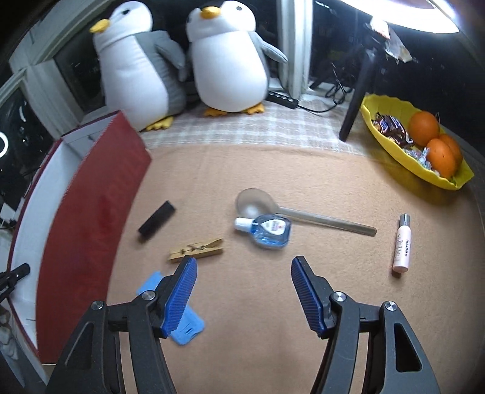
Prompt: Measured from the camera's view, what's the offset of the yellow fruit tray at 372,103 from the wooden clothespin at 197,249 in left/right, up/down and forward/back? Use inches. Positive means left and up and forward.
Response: (-11.1, 9.3, 2.2)

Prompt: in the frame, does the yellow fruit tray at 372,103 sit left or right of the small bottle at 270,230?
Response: right

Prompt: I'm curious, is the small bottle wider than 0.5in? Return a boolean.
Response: True

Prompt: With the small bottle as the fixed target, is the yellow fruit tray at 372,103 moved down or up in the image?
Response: down

